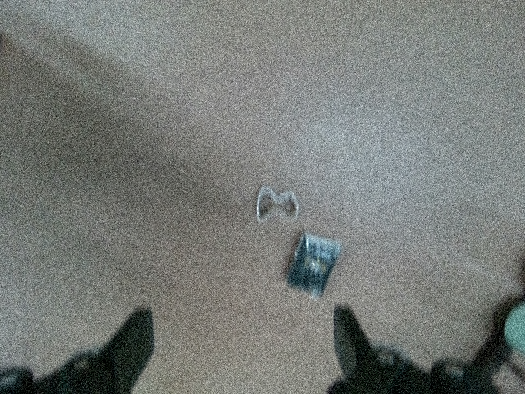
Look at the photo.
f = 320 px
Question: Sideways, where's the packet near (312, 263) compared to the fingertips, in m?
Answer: right: 0.076

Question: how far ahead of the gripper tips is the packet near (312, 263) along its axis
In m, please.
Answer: 0.245

